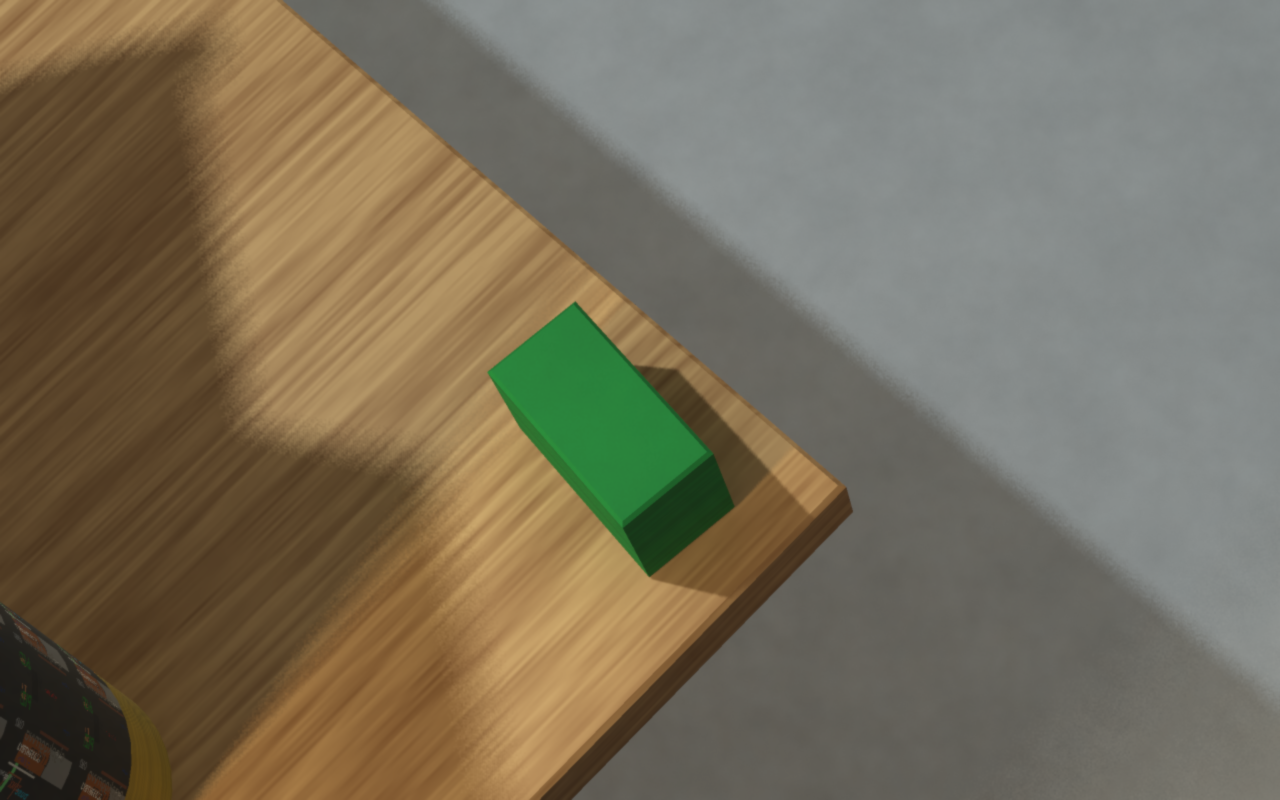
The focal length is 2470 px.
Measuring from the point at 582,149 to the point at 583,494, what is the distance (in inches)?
42.53

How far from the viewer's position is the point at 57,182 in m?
0.97

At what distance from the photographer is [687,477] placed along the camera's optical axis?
32.24 inches

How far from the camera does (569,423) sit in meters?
0.83

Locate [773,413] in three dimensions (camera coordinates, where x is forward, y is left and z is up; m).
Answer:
(1.800, -0.097, -0.010)

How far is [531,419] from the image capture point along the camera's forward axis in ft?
2.74

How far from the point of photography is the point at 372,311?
92.2 cm

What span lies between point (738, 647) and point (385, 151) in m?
0.85

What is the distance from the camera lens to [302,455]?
0.90 metres

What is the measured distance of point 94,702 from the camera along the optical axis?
2.642 feet

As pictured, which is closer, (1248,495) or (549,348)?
(549,348)

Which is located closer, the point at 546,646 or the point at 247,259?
the point at 546,646

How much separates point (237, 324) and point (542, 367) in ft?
0.49

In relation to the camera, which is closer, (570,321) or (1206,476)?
(570,321)

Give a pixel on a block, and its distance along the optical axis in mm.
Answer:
(613, 438), 825 mm

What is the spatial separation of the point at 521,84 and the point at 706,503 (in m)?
1.14

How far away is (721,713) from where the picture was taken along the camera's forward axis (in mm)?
1721

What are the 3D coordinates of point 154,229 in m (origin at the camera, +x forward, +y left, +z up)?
(0.952, 0.187, 0.066)
